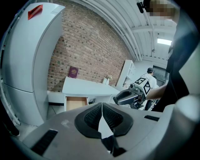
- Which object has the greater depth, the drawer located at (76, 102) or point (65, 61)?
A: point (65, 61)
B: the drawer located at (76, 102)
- A
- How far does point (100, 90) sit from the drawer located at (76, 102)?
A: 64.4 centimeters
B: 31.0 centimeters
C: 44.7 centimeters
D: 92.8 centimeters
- C
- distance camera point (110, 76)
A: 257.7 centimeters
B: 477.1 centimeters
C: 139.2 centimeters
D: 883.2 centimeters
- C
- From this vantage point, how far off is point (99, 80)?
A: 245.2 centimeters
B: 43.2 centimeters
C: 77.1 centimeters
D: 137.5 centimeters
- D
